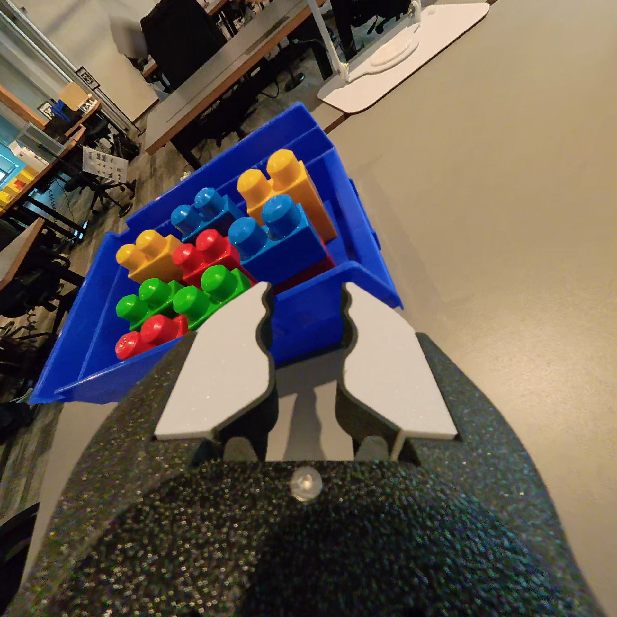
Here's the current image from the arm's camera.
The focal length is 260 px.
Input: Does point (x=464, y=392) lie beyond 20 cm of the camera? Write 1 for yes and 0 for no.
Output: 0
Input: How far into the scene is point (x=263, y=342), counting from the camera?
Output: 9.7 cm
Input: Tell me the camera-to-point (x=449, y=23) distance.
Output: 37.7 cm
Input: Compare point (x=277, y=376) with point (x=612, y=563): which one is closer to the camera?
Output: point (x=612, y=563)
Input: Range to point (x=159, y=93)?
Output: 304.9 cm
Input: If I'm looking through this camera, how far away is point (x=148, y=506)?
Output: 4.6 cm
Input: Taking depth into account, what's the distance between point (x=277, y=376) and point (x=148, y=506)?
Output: 19.2 cm
